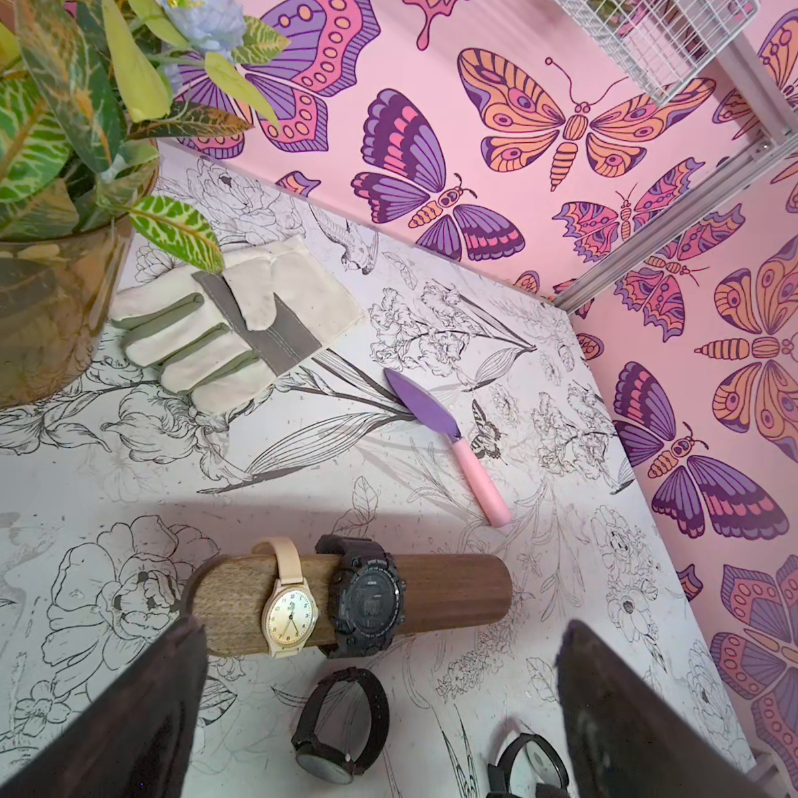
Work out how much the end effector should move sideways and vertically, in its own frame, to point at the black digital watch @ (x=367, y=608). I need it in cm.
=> Go 1.1 cm left and 15.0 cm down.
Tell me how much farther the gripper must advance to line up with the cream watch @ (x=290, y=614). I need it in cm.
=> Estimated 11.3 cm.
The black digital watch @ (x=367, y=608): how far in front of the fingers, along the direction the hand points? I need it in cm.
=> Around 12.9 cm forward.
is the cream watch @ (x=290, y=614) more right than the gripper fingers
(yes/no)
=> no
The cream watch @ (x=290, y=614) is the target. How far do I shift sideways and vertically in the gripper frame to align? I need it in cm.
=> It's 5.4 cm left and 13.5 cm down in the gripper's frame.
